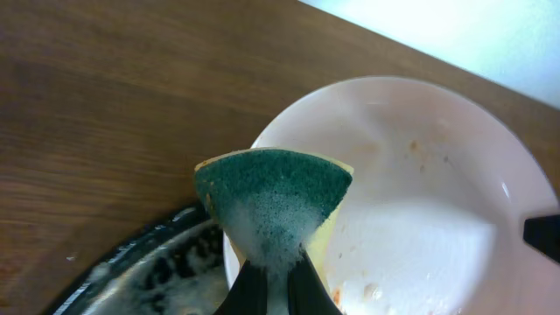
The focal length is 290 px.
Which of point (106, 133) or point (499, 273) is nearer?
point (499, 273)

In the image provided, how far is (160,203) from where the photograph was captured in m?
0.196

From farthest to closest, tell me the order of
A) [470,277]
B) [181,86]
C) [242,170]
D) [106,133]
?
[181,86] → [106,133] → [470,277] → [242,170]

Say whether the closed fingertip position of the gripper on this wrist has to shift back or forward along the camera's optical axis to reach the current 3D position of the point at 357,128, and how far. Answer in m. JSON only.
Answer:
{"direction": "forward", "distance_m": 0.074}

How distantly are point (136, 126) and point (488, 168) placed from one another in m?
0.236

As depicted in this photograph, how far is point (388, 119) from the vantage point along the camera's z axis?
17.2cm

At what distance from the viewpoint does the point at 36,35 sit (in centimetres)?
19.4

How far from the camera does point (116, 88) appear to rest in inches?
8.11

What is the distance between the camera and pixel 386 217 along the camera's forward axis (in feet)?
0.538

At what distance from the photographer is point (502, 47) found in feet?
1.170

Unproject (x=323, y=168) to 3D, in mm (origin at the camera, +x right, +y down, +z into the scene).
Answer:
(13, 3, 85)

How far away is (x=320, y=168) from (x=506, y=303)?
15.8 centimetres

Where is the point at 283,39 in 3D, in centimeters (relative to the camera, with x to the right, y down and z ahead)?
(0.2, -11.8, 28.3)

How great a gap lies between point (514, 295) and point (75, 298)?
9.76 inches

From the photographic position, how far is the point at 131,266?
0.174 m

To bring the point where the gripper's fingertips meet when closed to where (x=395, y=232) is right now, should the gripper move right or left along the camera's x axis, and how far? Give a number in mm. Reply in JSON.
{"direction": "right", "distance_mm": 67}

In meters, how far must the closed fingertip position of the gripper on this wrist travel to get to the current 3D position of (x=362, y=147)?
0.098

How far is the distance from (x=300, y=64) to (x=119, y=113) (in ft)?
0.554

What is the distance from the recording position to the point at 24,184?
169 millimetres

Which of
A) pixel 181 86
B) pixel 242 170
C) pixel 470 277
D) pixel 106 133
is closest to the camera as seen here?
pixel 242 170

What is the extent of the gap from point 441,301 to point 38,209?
240 mm

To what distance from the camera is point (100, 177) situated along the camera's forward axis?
186 millimetres

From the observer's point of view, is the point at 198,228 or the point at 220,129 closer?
the point at 198,228

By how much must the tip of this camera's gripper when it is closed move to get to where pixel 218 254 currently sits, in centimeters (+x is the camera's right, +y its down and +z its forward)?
(-4.2, 3.3, 10.1)

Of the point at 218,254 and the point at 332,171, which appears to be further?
the point at 218,254

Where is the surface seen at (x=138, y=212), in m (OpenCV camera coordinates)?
(-0.095, 0.036, 0.189)

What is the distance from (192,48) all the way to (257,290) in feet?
0.733
